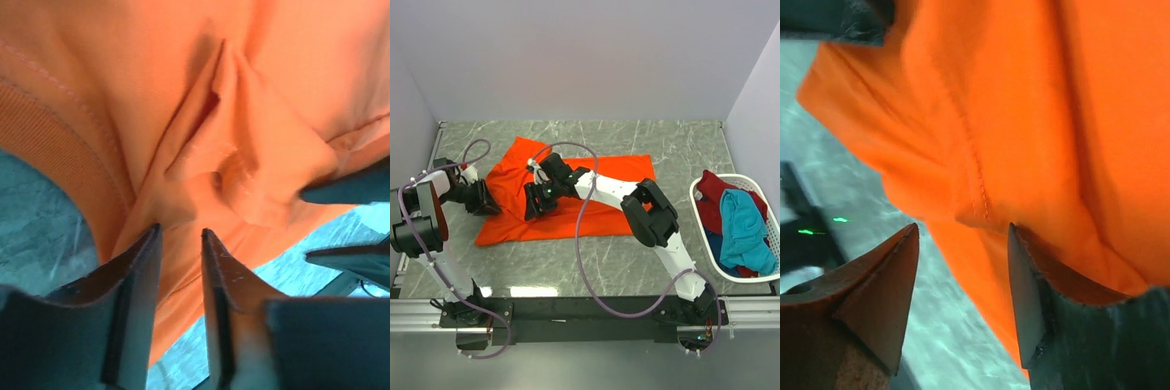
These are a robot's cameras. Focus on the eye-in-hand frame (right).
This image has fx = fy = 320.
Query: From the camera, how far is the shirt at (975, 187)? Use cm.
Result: 15.1
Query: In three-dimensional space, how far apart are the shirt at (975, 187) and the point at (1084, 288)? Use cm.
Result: 8.2
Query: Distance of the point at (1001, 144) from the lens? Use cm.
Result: 13.5
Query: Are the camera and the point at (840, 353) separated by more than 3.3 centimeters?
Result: yes
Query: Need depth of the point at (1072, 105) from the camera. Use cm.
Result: 12.1
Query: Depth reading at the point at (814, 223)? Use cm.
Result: 37.3
